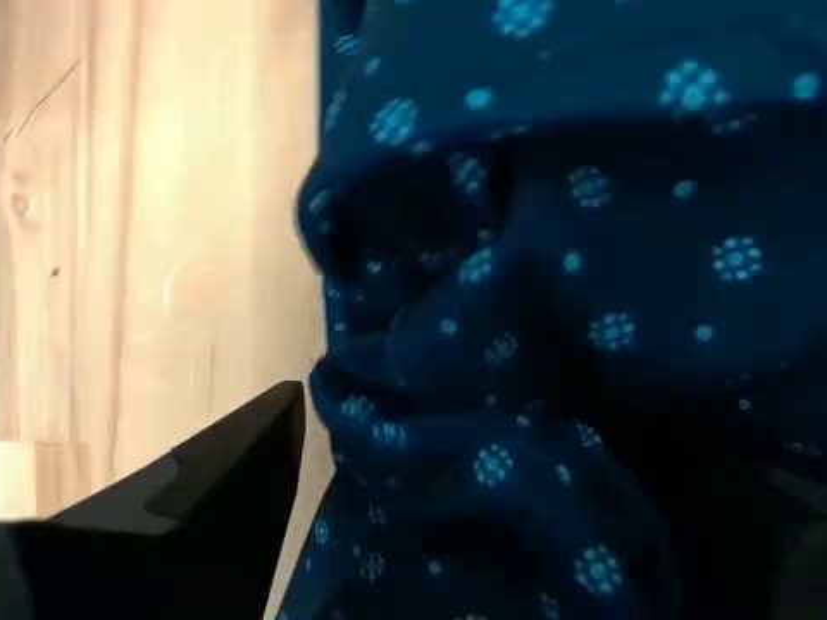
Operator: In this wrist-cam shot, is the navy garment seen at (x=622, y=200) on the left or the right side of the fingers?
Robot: right
